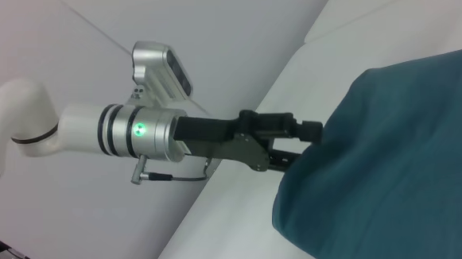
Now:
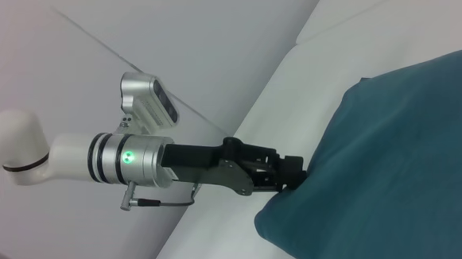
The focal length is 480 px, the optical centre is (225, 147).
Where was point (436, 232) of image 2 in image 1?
[442, 227]
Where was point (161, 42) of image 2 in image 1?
[170, 39]
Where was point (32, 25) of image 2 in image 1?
[42, 20]
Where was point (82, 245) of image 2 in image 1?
[87, 238]
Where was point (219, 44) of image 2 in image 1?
[228, 42]
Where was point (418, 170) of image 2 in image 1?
[426, 166]
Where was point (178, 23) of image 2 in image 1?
[187, 20]
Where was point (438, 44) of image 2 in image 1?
[447, 43]
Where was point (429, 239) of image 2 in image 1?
[435, 234]
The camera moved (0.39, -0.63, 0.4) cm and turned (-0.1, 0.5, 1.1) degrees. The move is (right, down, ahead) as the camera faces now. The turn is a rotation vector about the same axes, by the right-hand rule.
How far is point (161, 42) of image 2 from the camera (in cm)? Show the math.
In image 1: (170, 39)
Lens distortion: small
Without the rotation = (170, 39) rotated by (0.1, -0.5, -1.1) degrees = (164, 39)
Disparity in x = 164 - 161 = 3 px, too small to triangulate
Estimated depth ~ 91.1 cm
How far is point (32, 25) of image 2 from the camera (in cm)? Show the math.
In image 1: (42, 20)
Lens distortion: small
Without the rotation = (42, 20) rotated by (0.1, -0.5, -1.1) degrees = (35, 22)
Disparity in x = 35 - 32 = 3 px, too small to triangulate
Estimated depth ~ 84.1 cm
